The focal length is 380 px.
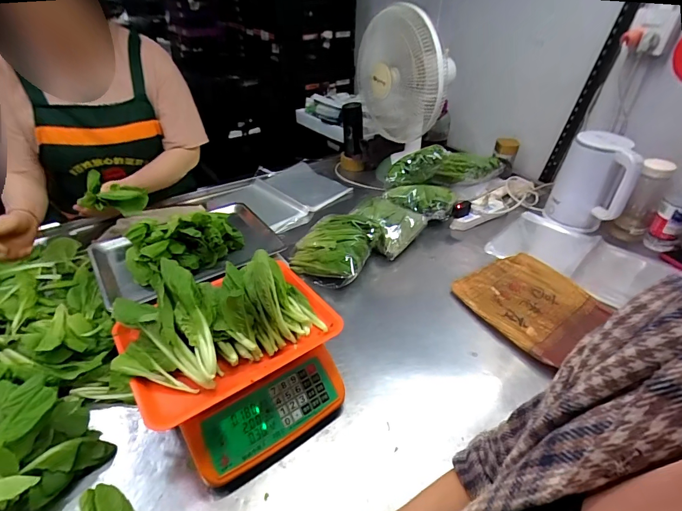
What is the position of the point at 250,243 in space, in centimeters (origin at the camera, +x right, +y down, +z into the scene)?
(-19.4, -2.6, 80.4)

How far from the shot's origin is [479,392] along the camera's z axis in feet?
2.060

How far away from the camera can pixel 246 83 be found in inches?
53.42

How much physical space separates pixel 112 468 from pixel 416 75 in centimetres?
104.6

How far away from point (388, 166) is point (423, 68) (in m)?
0.356

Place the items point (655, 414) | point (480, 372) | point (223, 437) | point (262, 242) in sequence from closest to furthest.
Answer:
point (655, 414)
point (223, 437)
point (480, 372)
point (262, 242)

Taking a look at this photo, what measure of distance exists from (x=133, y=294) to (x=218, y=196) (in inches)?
20.70

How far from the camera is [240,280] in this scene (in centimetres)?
55.8

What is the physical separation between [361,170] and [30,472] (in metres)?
1.064

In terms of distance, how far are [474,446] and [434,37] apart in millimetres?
943

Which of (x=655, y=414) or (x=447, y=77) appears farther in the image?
(x=447, y=77)

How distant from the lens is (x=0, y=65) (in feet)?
2.523

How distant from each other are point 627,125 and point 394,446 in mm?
985

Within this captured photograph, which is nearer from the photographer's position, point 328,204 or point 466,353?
point 466,353

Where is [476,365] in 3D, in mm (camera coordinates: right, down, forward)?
(241, 196, 666)

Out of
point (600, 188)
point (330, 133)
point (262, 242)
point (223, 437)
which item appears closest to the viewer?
point (223, 437)

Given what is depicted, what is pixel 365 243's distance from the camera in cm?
83.5

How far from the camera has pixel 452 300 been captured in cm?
80.5

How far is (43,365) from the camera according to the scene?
614 millimetres

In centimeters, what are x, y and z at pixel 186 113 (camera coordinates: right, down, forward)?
(-37.7, -34.4, 91.3)

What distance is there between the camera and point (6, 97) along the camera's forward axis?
0.780 meters

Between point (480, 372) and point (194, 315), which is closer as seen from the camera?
point (194, 315)

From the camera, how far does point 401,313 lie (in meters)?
0.775
